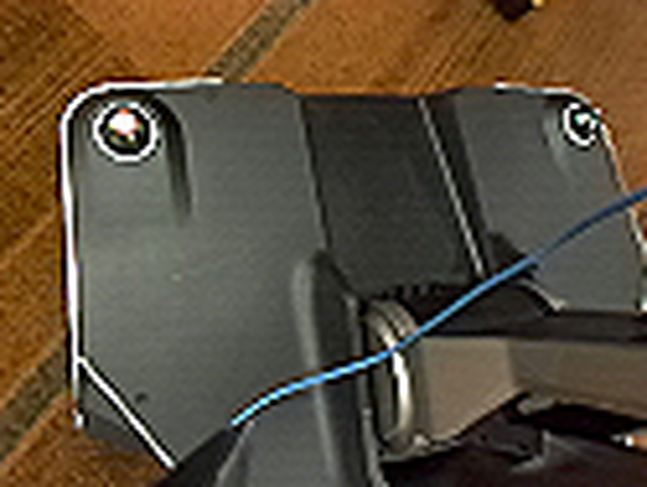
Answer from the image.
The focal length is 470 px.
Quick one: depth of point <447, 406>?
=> 334 mm, roughly.
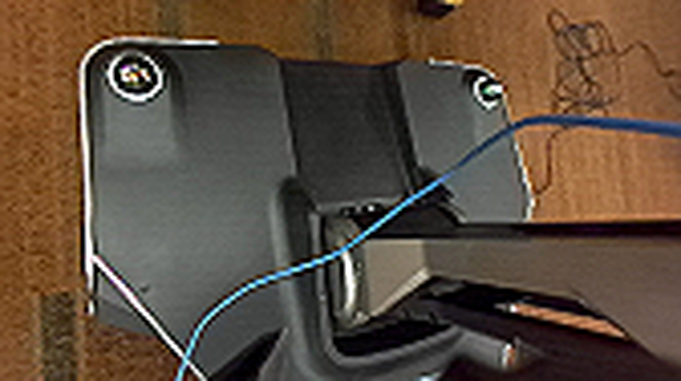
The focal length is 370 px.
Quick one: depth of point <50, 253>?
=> 598 mm, roughly.
